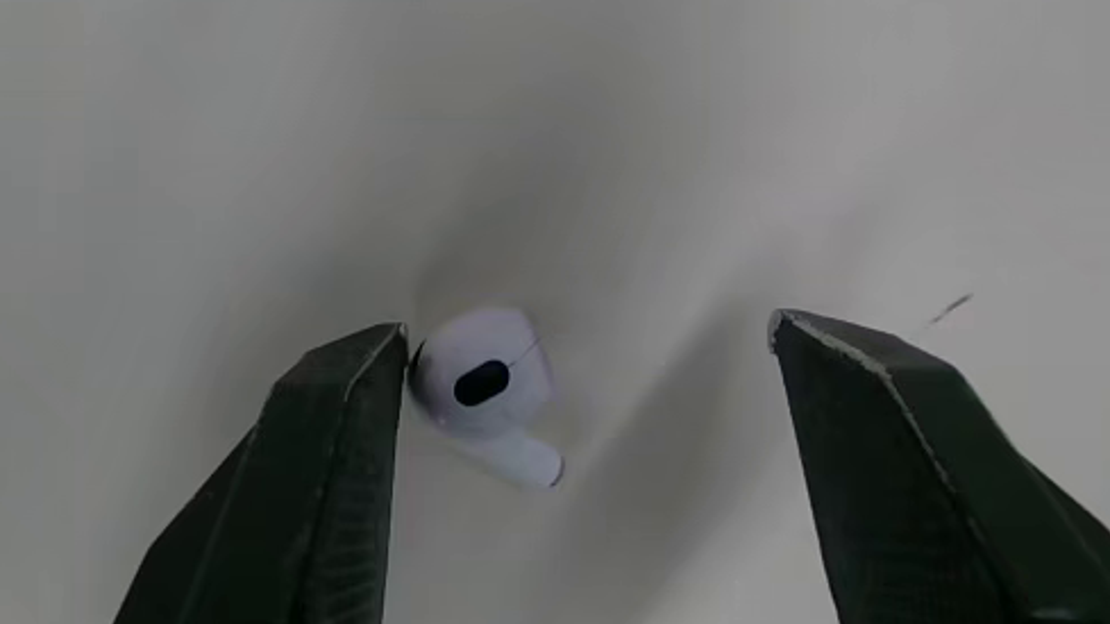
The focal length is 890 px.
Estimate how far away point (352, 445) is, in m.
0.075
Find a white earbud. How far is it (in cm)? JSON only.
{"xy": [482, 382], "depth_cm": 10.4}
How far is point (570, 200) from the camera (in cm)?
10.4
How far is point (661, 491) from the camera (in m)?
0.119
